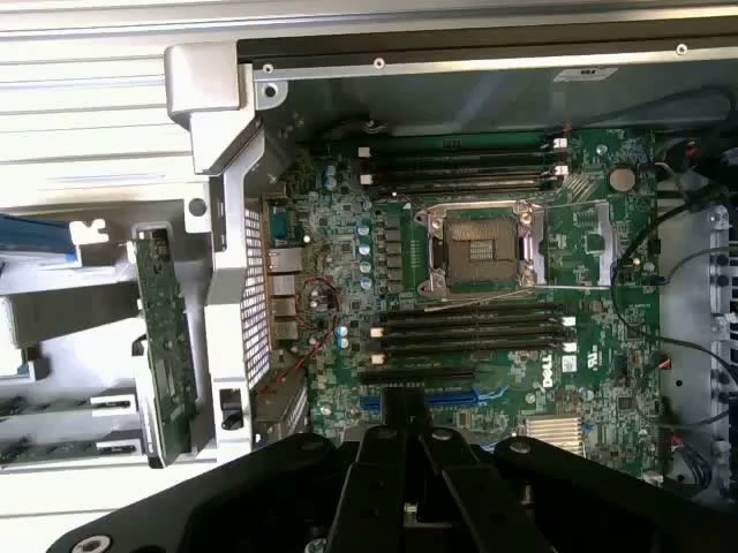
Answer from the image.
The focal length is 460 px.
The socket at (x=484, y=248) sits 35.8 centimeters from the camera.
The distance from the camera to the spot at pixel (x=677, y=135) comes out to 35.9 centimeters.
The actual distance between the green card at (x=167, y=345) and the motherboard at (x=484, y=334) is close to 23.7 centimeters.
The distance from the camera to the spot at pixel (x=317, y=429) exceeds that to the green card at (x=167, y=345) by 5.2 centimeters.
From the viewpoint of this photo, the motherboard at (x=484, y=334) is 36.2 centimeters away.
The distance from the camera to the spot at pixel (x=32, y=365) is 35.7 centimeters.
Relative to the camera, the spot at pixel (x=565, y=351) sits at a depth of 36.6 centimeters.
